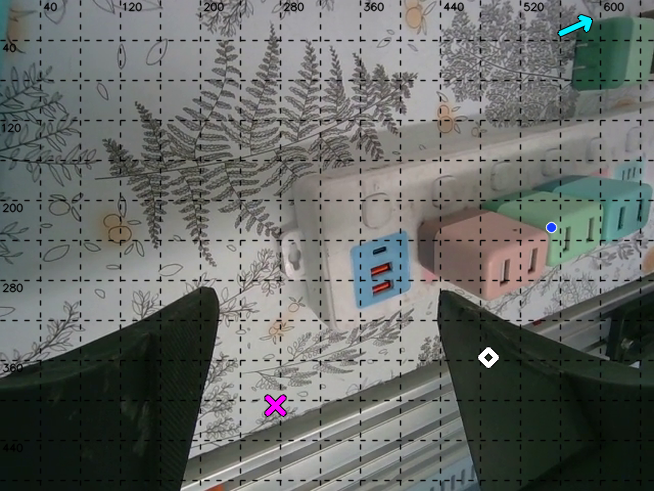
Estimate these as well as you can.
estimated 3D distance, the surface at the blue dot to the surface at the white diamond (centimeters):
11.0
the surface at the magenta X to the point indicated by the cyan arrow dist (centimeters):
31.9
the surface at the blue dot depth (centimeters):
18.3
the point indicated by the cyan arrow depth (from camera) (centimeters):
26.4
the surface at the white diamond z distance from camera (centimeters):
10.0
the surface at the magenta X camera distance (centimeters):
23.2
